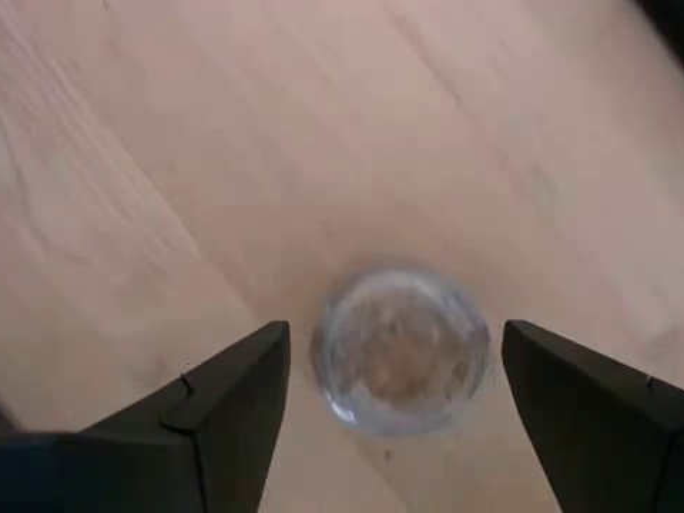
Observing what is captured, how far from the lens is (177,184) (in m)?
0.15

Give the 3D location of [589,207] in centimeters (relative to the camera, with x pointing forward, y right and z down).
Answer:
(14.4, 7.9, -1.6)

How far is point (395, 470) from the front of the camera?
0.15 meters

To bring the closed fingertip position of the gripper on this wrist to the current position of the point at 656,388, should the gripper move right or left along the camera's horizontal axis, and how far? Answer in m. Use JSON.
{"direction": "right", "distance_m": 0.035}

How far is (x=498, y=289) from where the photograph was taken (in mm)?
147

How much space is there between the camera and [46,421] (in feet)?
0.52

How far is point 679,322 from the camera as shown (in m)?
0.14

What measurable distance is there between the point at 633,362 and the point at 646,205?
1.98 inches

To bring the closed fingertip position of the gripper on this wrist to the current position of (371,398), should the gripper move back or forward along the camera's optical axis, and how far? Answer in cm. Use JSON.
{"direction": "forward", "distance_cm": 3.6}

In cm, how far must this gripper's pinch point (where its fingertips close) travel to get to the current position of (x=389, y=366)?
3.9

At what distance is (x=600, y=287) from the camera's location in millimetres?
145

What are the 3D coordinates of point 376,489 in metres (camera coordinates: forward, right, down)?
(0.151, 0.012, 0.077)

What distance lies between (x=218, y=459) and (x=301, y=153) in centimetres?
10.5

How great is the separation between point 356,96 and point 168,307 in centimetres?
9.3

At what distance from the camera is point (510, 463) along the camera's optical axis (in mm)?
148

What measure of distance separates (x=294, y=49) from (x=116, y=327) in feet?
0.36

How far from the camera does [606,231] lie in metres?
0.14

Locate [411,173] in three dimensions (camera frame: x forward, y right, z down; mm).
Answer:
(148, 22, -27)

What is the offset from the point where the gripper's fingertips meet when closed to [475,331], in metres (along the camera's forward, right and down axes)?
(0.035, 0.029, 0.004)

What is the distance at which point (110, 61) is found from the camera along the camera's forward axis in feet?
0.50

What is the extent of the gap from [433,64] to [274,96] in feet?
0.17

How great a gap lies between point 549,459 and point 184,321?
115 millimetres
